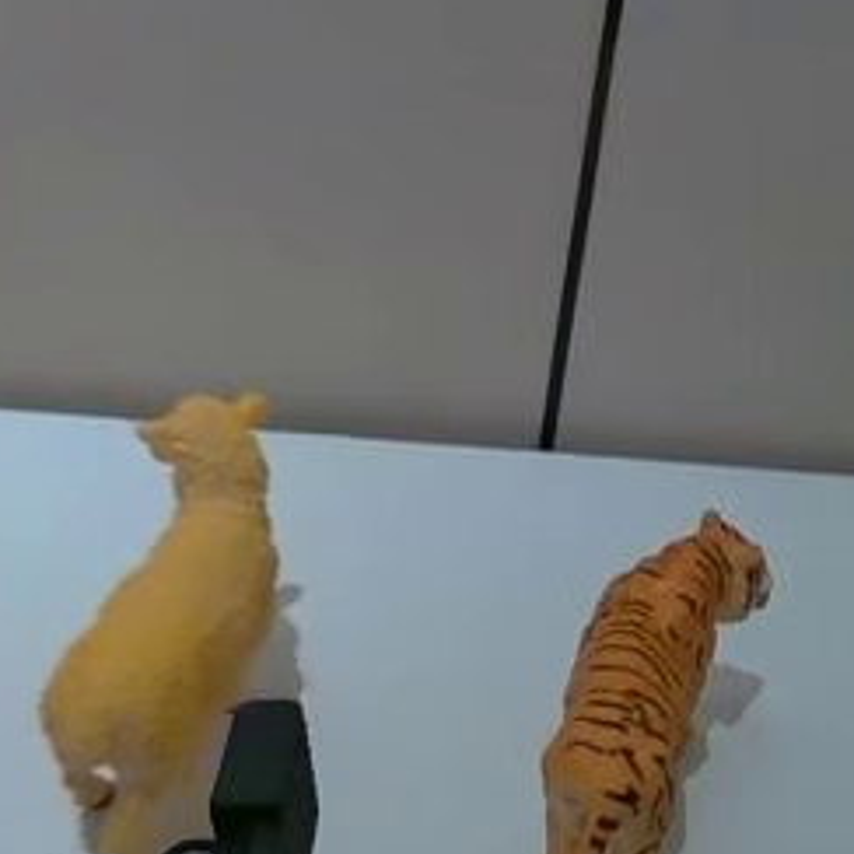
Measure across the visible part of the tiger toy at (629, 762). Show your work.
Physical size ≈ 2.4 cm
Endpoints: (555, 734), (682, 782)
Size in the image = √((682 − 555)² + (782 − 734)²) = 136 px
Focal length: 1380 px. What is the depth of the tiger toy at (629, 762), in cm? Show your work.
Depth = focal length × physical size ÷ size in the image = 1380 × 2.4 ÷ 136 = 24.4 cm
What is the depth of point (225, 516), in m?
0.266
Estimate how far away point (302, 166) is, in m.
0.343
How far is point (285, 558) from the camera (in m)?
0.339
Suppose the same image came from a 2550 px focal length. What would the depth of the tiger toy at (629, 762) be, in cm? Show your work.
Depth = focal length × physical size ÷ size in the image = 2550 × 2.4 ÷ 136 = 45.0 cm
